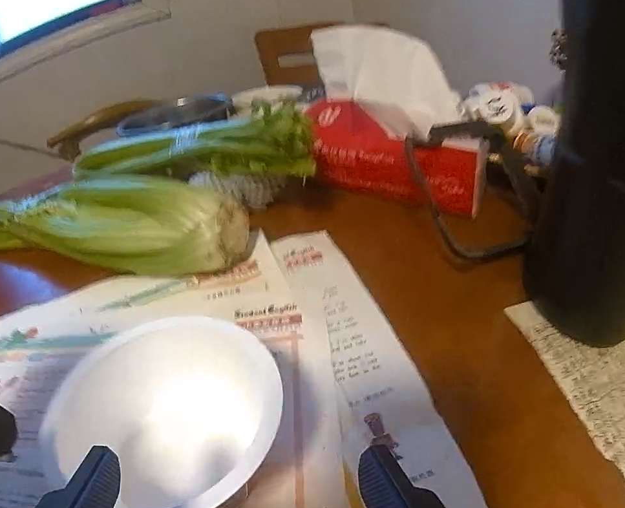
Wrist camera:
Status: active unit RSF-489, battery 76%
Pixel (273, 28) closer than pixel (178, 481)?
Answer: no
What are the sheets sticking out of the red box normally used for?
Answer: Wiping hands, faces or small spills
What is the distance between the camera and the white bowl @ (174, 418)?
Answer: approximately 184mm
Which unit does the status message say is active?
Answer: The active unit is RSF-489.
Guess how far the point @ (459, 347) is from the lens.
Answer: approximately 231mm
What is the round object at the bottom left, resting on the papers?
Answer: A white bowl
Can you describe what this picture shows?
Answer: A cluttered wooden table holds a white bowl on printed papers, leafy green vegetables, a red tissue box and a tall black object, with gripper tips at the bottom edge.
